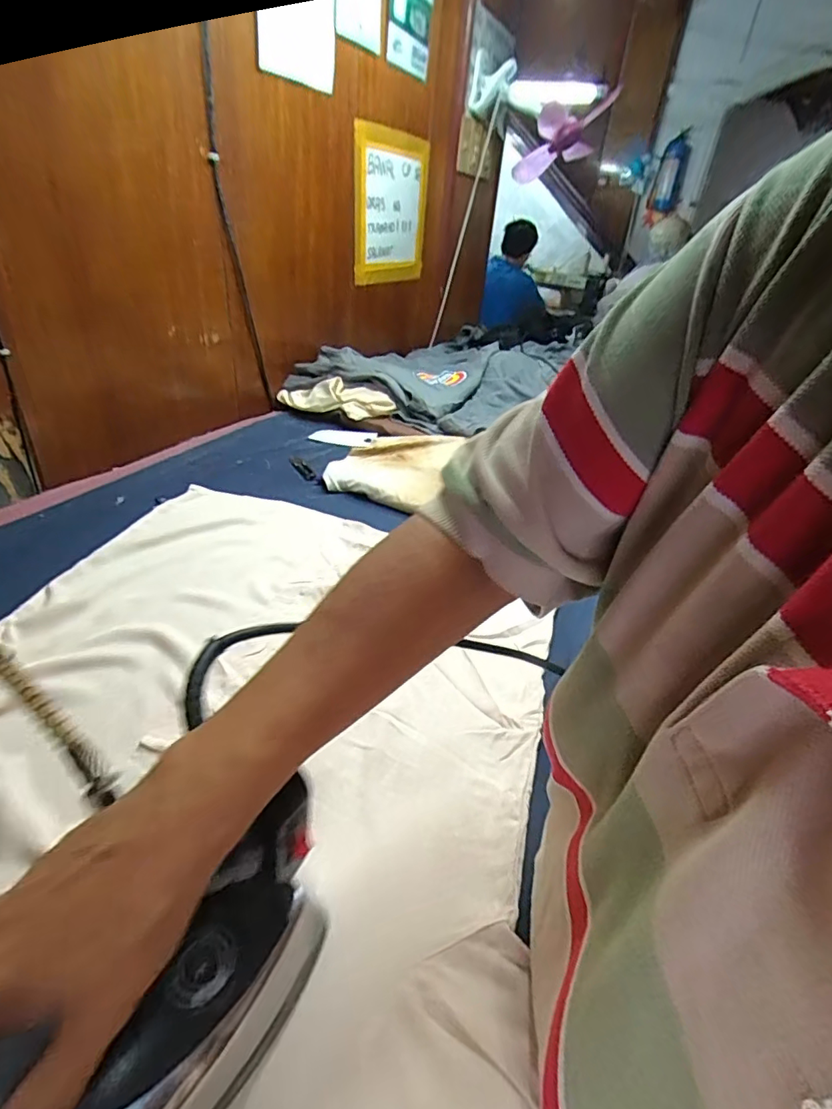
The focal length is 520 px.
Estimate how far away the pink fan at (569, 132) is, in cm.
140.4
